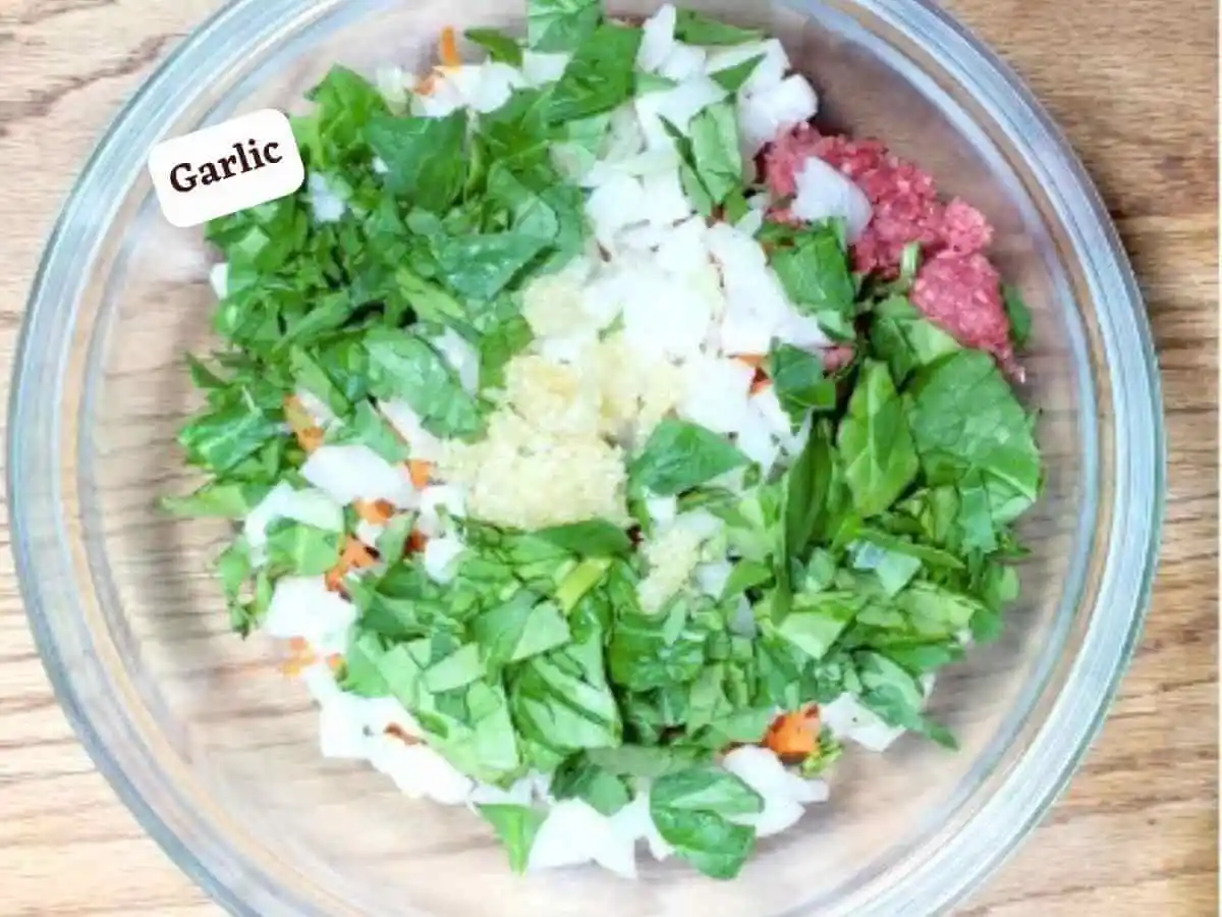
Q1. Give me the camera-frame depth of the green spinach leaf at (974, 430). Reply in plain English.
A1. Depth: 21.5 inches.

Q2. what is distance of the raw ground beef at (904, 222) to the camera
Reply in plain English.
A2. It's 21.9 inches away.

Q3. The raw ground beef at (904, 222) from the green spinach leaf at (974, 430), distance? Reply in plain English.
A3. Roughly 2.0 inches in a straight line.

